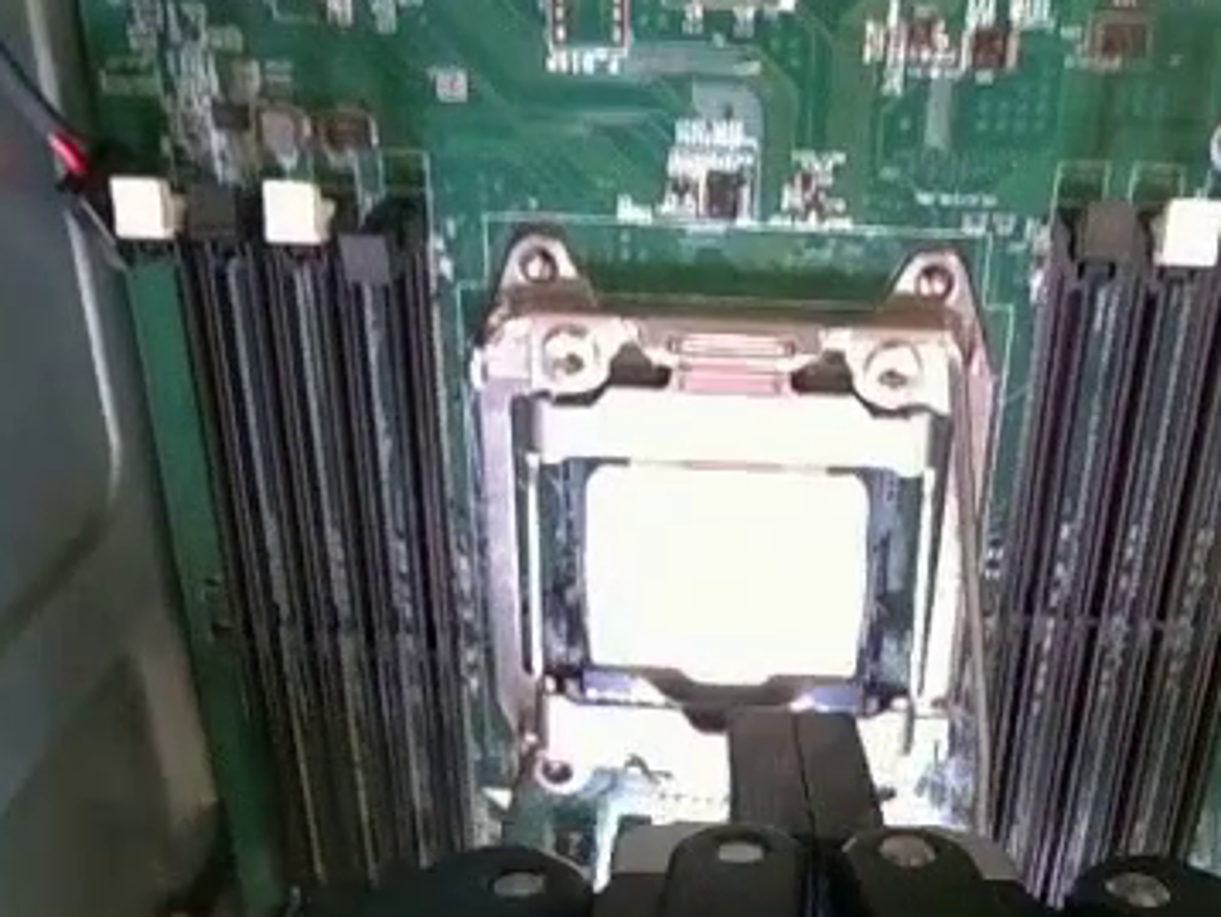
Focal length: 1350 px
cpu position in the image:
(721, 564)
pixel of the metal-framed socket:
(526, 441)
